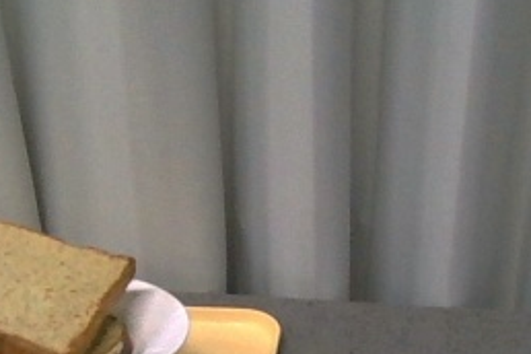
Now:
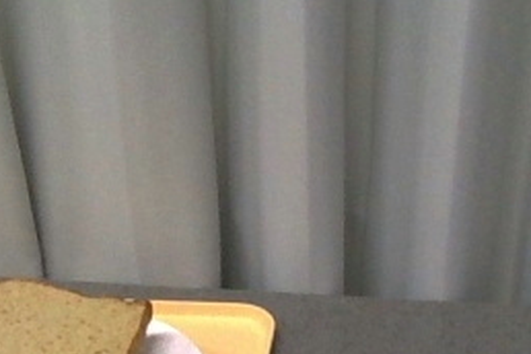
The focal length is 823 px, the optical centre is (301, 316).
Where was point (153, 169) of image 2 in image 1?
[160, 175]
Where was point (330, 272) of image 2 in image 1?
[335, 278]
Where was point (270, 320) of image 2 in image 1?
[276, 325]
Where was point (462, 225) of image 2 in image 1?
[467, 232]
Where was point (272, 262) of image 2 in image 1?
[278, 266]
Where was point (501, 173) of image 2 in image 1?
[506, 181]
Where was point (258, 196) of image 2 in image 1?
[264, 202]
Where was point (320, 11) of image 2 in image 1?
[327, 18]
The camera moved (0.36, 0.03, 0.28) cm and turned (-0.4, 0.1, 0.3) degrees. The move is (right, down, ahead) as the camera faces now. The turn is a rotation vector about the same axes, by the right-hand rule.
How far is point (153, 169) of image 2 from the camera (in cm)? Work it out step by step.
Match in image 1: (160, 175)
Lens distortion: small
Corrected for the turn = (160, 175) rotated by (0.4, -0.1, -0.3) degrees = (158, 170)
Parallax in x = 158 - 153 = 5 px, too small to triangulate
Depth ~ 66.6 cm
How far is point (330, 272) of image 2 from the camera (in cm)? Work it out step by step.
Match in image 1: (335, 278)
Lens distortion: small
Corrected for the turn = (335, 278) rotated by (0.4, -0.1, -0.3) degrees = (333, 272)
Parallax in x = 333 - 330 = 3 px, too small to triangulate
Depth ~ 71.7 cm
